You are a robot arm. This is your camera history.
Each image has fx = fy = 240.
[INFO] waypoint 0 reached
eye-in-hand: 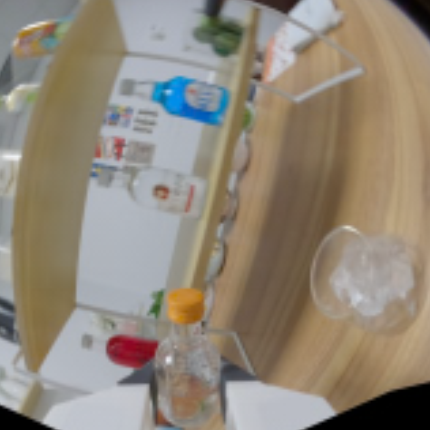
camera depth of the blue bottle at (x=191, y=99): 7.4 inches
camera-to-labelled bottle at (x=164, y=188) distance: 7.7 inches
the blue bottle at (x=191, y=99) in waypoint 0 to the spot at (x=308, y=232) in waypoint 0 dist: 8.9 inches
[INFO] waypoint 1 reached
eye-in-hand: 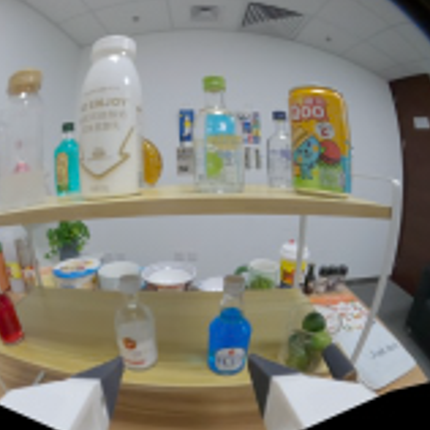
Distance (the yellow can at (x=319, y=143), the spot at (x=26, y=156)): 9.6 inches
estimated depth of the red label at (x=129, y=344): 7.2 inches
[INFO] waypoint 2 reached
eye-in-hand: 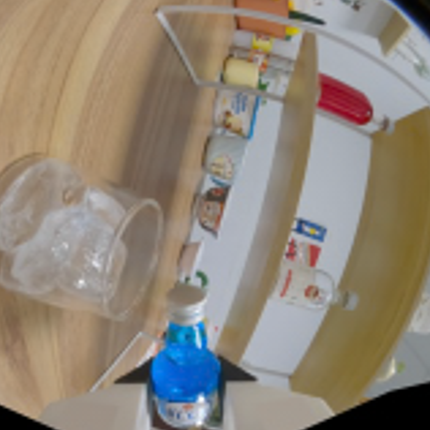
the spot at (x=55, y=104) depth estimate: 4.3 inches
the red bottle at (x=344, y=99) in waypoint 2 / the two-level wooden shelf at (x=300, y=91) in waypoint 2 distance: 1.7 inches
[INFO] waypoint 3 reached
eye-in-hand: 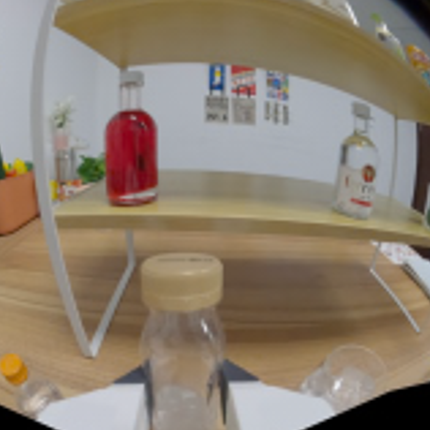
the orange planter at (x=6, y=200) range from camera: 16.7 inches
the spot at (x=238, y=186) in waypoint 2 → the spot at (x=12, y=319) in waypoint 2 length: 77.3 inches
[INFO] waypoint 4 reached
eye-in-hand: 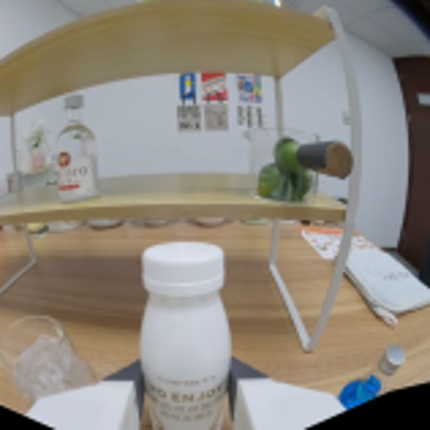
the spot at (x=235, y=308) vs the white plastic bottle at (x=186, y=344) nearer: the white plastic bottle at (x=186, y=344)
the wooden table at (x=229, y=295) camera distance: 12.8 inches
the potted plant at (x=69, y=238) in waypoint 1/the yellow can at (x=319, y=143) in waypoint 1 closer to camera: the yellow can
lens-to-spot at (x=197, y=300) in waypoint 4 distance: 3.6 inches
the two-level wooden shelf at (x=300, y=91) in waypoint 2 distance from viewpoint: 7.0 inches
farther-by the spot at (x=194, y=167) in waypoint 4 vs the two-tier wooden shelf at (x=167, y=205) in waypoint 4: 71.5 inches
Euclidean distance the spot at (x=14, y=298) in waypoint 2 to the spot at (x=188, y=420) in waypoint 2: 5.1 inches
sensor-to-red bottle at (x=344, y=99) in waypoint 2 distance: 6.8 inches
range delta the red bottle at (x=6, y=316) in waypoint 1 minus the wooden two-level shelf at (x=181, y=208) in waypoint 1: 1.1 inches
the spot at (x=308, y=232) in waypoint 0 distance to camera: 12.2 inches
